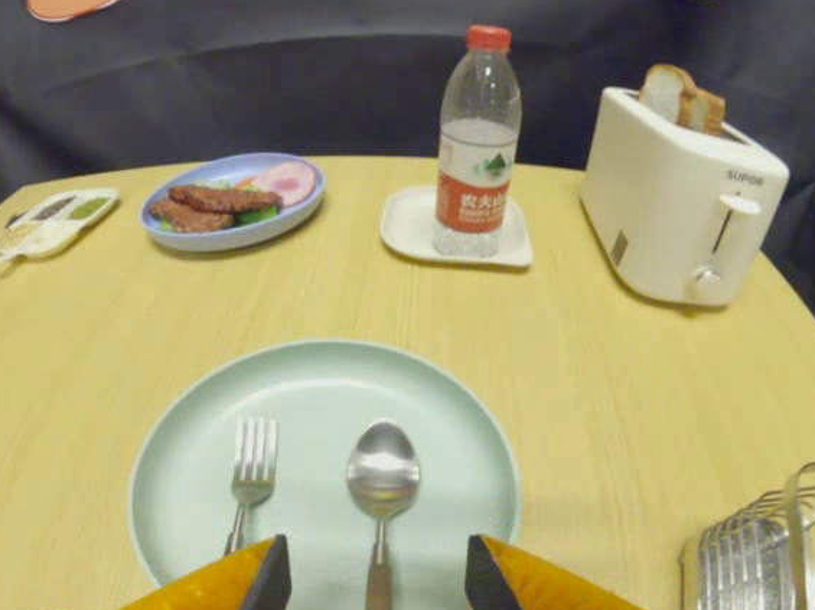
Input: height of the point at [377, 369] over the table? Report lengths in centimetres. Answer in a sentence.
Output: Its height is 1.6 centimetres.
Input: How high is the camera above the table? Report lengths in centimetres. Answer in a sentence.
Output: The camera is at 24.8 centimetres.
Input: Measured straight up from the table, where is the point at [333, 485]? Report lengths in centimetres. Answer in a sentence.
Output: It's 0.0 centimetres up.
